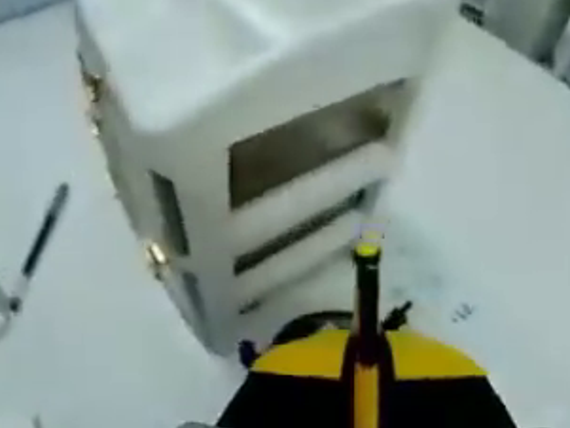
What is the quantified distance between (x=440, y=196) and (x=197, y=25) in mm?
354

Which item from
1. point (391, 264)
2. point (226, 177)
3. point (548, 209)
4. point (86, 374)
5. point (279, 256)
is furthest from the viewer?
point (548, 209)

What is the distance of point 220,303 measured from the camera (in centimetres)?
24.3

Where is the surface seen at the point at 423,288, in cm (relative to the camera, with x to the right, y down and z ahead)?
(12.5, 7.3, 35.5)

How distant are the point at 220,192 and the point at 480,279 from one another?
0.994 feet

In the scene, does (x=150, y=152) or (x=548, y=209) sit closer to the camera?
(x=150, y=152)

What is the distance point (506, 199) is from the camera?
1.410 ft

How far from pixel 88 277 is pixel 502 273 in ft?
1.318

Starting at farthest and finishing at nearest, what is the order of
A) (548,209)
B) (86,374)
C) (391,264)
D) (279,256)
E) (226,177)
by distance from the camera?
1. (548,209)
2. (391,264)
3. (86,374)
4. (279,256)
5. (226,177)

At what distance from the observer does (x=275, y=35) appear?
0.137 m

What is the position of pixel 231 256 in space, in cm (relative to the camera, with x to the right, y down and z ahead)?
(-2.8, 2.3, 21.0)

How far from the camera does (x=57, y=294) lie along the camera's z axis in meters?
0.320

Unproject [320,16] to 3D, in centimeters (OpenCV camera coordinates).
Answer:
(1.2, -7.6, 14.1)

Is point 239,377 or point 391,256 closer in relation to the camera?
point 239,377

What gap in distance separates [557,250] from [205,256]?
39.9 cm

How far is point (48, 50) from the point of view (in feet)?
1.760

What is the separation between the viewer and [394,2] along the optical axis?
0.475 ft

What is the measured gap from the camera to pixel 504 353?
12.37 inches

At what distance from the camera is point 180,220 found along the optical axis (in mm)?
169

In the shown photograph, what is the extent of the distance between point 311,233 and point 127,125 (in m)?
0.156

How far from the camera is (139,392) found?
282 millimetres

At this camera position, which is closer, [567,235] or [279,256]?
[279,256]

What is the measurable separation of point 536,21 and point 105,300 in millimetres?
2490
